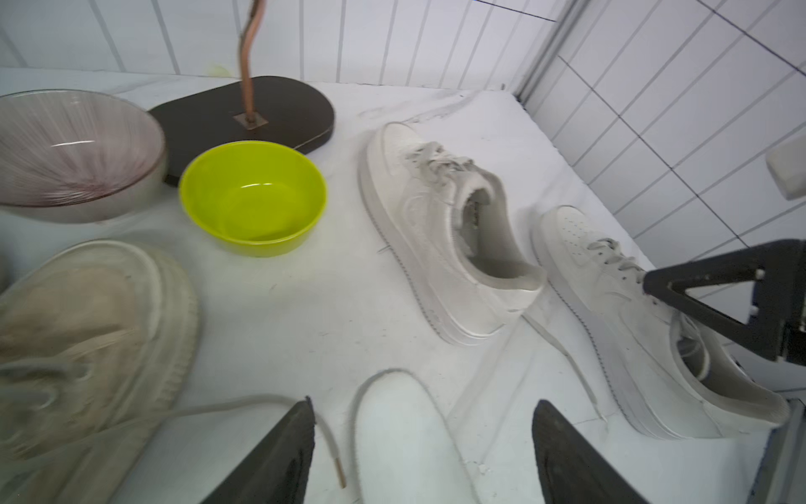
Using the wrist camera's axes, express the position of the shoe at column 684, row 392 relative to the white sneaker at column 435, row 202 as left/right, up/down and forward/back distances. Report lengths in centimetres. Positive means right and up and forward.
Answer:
(23.0, -16.3, 0.8)
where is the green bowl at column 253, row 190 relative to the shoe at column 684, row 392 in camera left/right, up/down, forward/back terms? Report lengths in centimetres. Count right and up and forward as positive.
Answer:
(-41.0, 18.0, 2.3)
